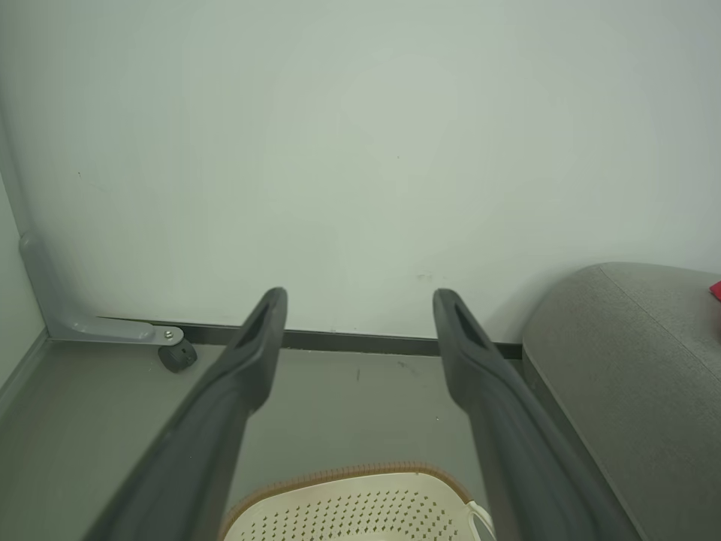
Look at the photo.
Tell me the distance from the viewpoint to the spot at column 484, row 98.
A. 100.0 cm B. 27.9 cm C. 189.4 cm D. 52.8 cm
=> D.
Checking: how far is the spot at column 304, row 217 from my camera right now?
A. 59.6 cm B. 34.5 cm
=> A.
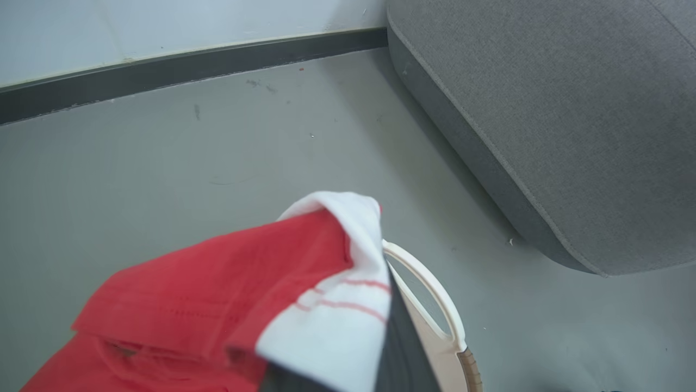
Tell me the distance from the viewpoint to the spot at column 621, row 282.
A. 15.9 cm B. 29.4 cm C. 54.1 cm
=> C.
Checking: how far is the spot at column 427, row 231 from my camera right now?
A. 151.2 cm B. 81.5 cm C. 43.9 cm
=> C.
